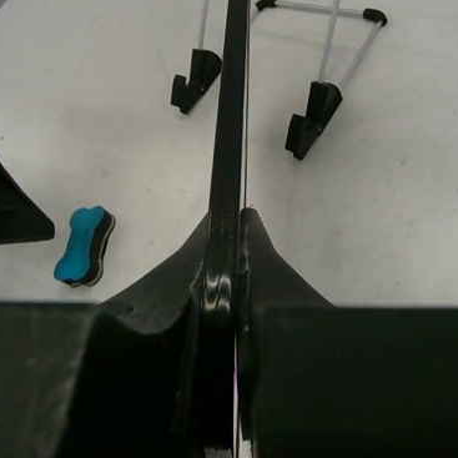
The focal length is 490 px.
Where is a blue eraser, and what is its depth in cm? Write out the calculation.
Pixel: (80, 267)
Edge pixels: (74, 285), (98, 205)
Size in pixels = √((98 - 74)² + (285 - 205)²) = 84 px
Physical size ≈ 7.5 cm
Distance = focal length · physical size / size in pixels = 490 · 7.5 / 84 = 43.8 cm
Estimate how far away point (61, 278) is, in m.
0.424
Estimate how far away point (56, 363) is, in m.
0.033
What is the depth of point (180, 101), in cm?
48.8
